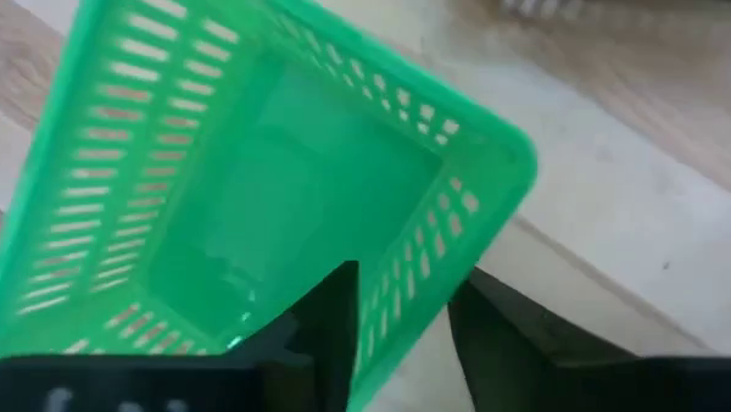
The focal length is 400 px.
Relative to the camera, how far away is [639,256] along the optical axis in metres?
0.136

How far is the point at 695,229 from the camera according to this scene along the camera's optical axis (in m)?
0.130

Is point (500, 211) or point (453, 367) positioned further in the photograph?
point (453, 367)

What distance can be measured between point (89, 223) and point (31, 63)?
0.100 m

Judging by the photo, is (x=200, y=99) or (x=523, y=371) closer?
(x=523, y=371)

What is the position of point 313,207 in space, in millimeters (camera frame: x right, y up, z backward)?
(-19, -1, -150)

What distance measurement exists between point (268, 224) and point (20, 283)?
0.251 feet

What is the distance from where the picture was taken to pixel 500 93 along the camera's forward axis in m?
0.134

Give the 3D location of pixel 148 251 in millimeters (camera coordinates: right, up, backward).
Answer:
(-90, -19, -163)

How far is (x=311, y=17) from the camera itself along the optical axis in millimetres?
86

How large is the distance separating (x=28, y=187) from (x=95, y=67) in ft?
0.117

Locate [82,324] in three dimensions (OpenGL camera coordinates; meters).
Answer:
(-0.106, -0.044, -0.146)

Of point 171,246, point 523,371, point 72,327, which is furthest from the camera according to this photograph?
point 171,246

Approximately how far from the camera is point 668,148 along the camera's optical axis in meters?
0.127

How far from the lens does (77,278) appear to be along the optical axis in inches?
5.37

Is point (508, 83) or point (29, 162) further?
point (508, 83)

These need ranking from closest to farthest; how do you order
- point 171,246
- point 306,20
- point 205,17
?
1. point 306,20
2. point 205,17
3. point 171,246

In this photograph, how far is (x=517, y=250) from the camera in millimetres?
144

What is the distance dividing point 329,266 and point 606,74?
116 mm

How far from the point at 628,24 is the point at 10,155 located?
25.9 cm

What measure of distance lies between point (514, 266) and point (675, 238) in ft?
0.174

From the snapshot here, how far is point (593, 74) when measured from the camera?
127 mm

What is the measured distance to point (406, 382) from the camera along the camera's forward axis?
16.4 cm
